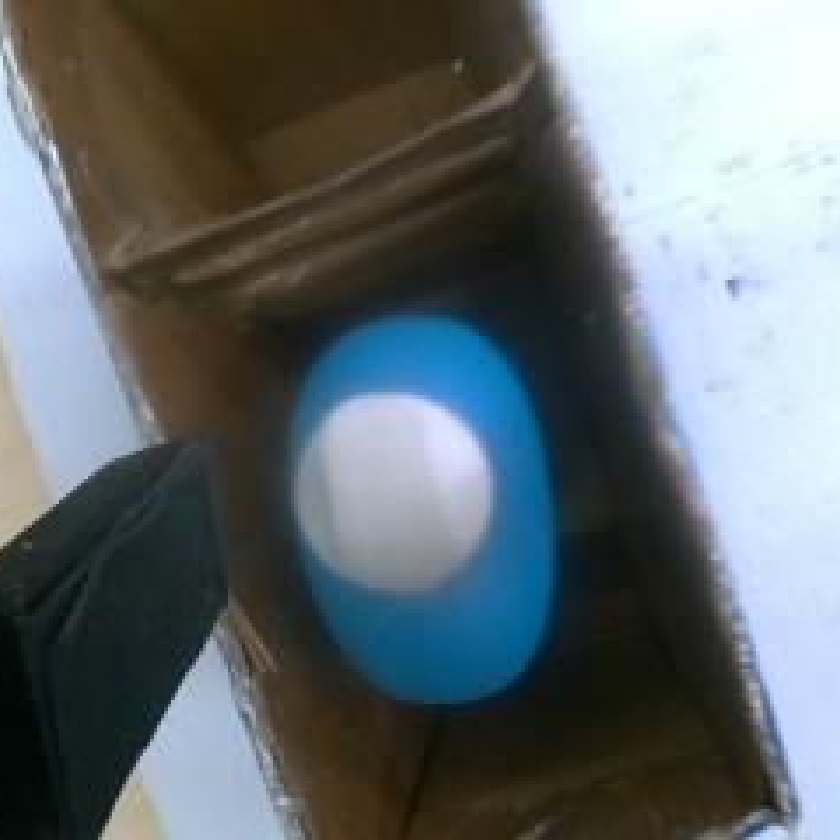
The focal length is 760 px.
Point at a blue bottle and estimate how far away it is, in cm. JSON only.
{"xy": [425, 509], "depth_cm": 12.6}
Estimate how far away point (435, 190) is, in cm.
18.9
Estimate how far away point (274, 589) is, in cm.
18.0
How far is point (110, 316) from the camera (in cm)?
15.7
